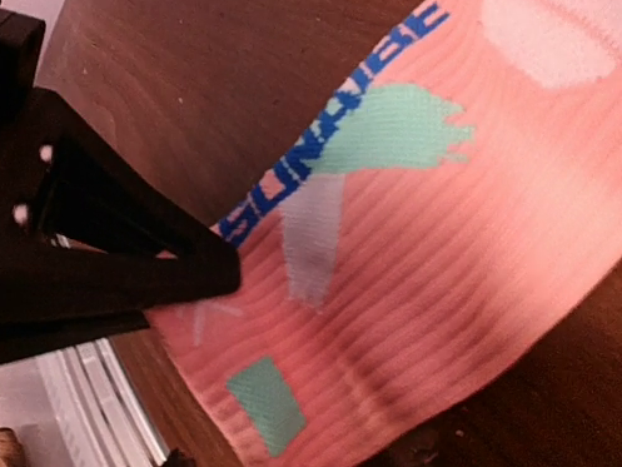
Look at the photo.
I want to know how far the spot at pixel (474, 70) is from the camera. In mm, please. 90 mm.
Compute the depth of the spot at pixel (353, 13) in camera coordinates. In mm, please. 123 mm.
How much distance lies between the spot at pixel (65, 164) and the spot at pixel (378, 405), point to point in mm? 105 mm.
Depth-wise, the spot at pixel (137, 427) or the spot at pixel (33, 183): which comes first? The spot at pixel (33, 183).
